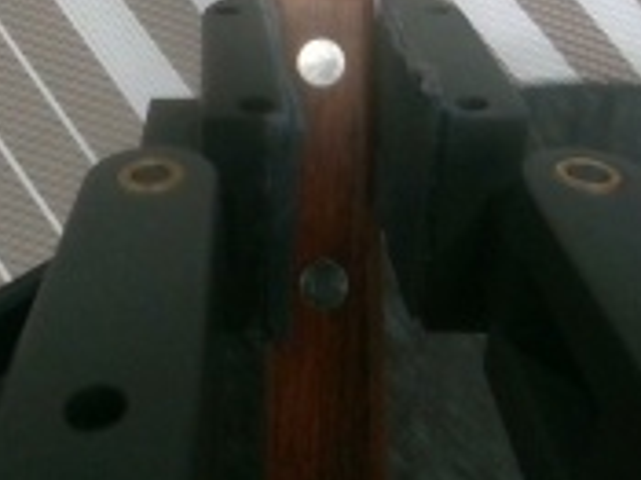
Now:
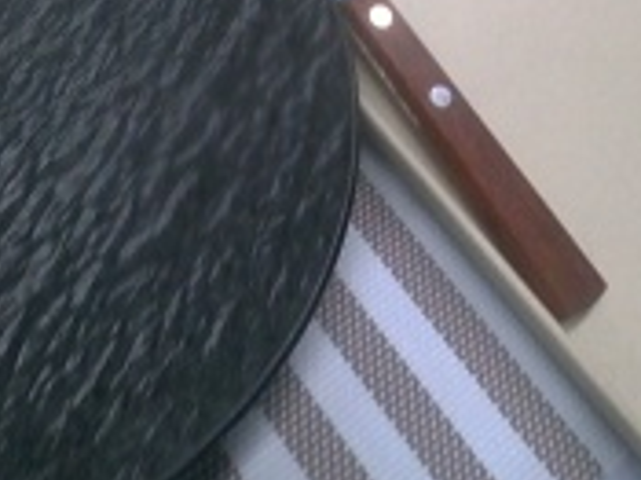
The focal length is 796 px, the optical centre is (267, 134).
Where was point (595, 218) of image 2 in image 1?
out of view
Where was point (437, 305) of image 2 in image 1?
out of view
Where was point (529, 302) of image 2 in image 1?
out of view
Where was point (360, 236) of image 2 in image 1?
out of view
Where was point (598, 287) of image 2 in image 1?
out of view
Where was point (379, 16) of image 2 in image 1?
out of view
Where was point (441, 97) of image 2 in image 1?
out of view
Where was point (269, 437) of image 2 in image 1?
out of view
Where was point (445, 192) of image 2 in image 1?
out of view
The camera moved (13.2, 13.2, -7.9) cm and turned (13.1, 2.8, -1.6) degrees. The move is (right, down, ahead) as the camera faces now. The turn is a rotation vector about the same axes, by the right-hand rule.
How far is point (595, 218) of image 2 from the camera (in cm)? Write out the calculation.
Same point in image 1: out of view, so can't triangulate
Depth by eye ≈ 20.3 cm
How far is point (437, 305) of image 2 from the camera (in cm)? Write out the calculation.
Same point in image 1: out of view, so can't triangulate
Depth by eye ≈ 19.1 cm
